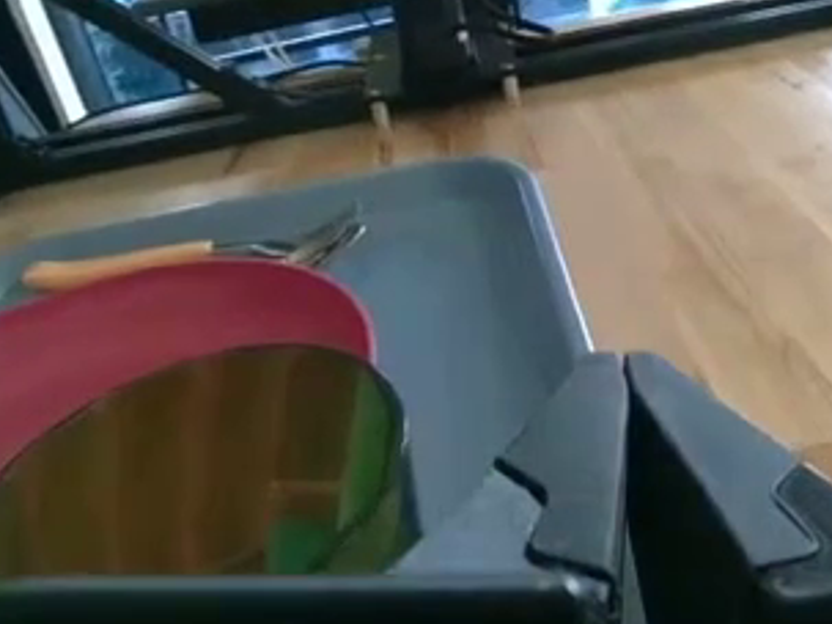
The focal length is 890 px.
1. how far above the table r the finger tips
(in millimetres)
around 165 mm
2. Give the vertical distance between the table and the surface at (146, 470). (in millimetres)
around 102 mm
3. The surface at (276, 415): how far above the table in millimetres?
around 104 mm
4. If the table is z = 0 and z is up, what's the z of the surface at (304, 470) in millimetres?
around 93 mm
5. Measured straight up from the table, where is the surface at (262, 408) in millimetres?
around 106 mm
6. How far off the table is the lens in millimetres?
around 234 mm
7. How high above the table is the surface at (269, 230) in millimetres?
around 0 mm
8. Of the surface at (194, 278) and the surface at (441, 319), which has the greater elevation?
the surface at (194, 278)
